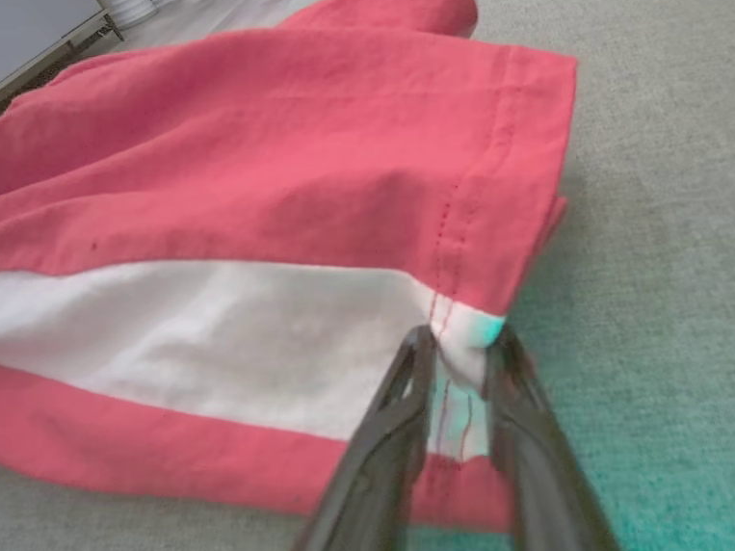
[request] i need the depth for point (636, 362)
[reply] 10.0 cm
[request] I need the actual distance from point (101, 24) to point (142, 165), not the on-screen one.
[reply] 330.3 cm
[request] What is the depth value of the garment at pixel (222, 158)? (Use "null" if it's out of view.)
[reply] 16.6 cm
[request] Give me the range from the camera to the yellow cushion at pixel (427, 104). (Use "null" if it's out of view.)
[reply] null
